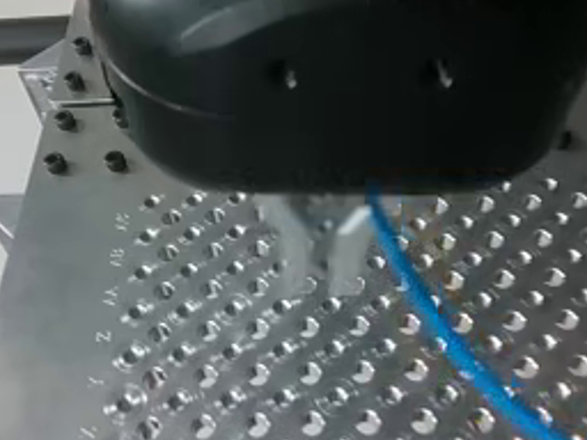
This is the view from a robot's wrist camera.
depth reading for the spot at (5, 136): 53.7 in
the spot at (122, 136) distance from lens: 13.8 in
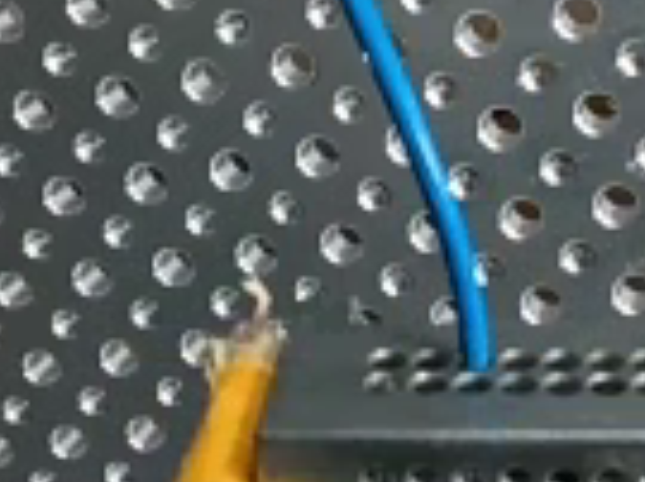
depth reading for the dark grey connector at (518, 417): 4.5 in
the spot at (179, 293) distance from lens: 12.8 in
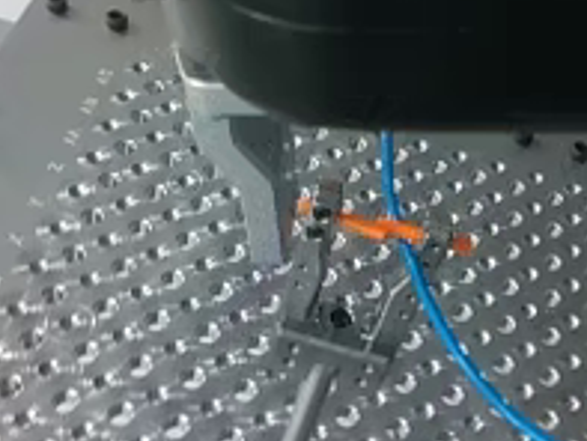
depth reading for the spot at (186, 135): 16.7 in
the spot at (99, 114) distance from lens: 16.5 in
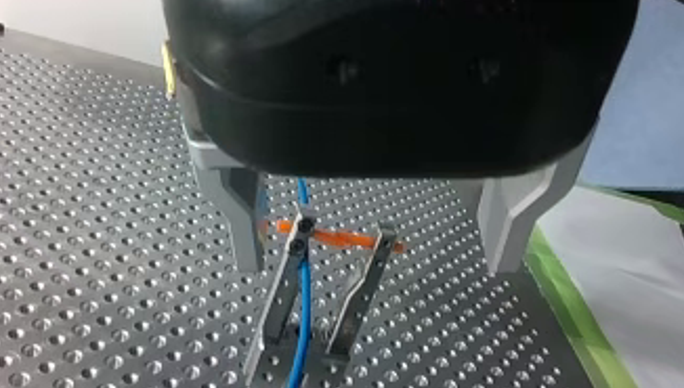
depth reading for the thin post at (282, 298): 7.4 in
the spot at (412, 317) distance from lens: 17.5 in
